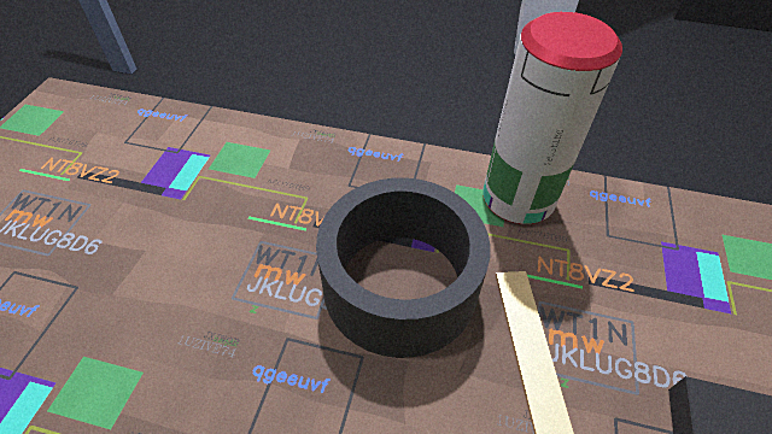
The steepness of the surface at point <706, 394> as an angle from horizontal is 0°.
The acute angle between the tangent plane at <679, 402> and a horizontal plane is 90°.
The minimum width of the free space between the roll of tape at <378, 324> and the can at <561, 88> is 39 millimetres.
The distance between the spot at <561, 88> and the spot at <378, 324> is 156 millimetres.
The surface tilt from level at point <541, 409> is 0°.
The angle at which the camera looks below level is 51°.
